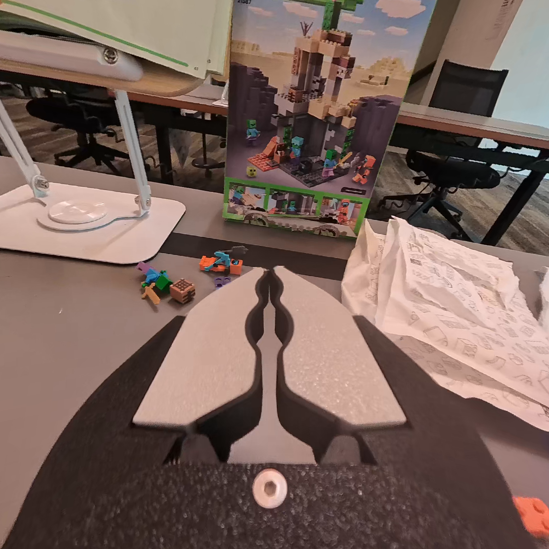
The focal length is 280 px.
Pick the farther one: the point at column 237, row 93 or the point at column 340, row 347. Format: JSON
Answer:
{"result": "point at column 237, row 93"}
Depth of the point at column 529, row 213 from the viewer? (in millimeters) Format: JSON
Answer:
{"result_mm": 2877}
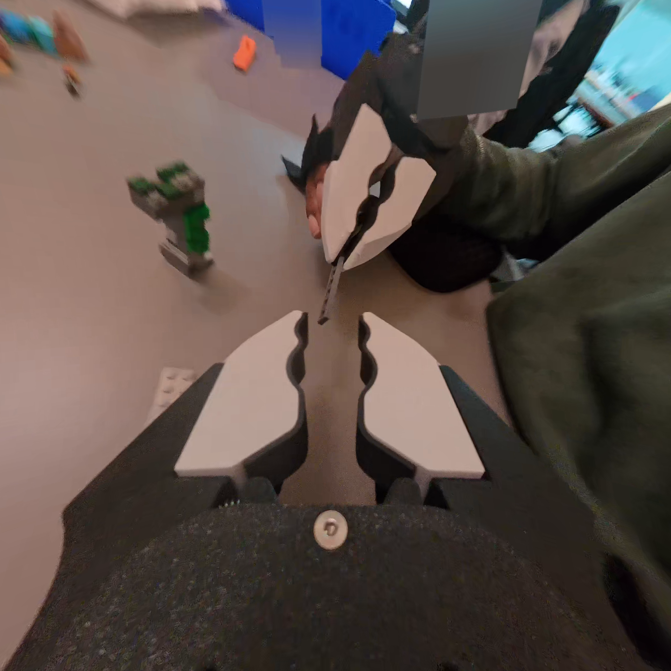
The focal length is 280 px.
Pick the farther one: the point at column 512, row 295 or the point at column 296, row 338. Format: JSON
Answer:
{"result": "point at column 512, row 295"}
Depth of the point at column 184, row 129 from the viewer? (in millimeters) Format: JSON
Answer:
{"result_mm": 266}
